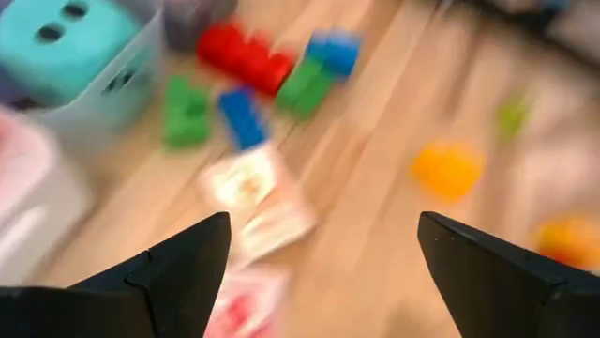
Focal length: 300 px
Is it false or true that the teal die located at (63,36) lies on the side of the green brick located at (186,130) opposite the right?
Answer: true
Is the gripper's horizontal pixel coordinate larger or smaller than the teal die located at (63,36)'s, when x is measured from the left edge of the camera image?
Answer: larger
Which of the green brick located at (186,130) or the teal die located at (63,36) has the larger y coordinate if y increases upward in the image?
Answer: the teal die
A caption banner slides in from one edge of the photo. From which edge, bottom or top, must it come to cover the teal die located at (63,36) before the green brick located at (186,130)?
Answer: top
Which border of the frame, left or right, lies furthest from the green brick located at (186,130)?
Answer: right
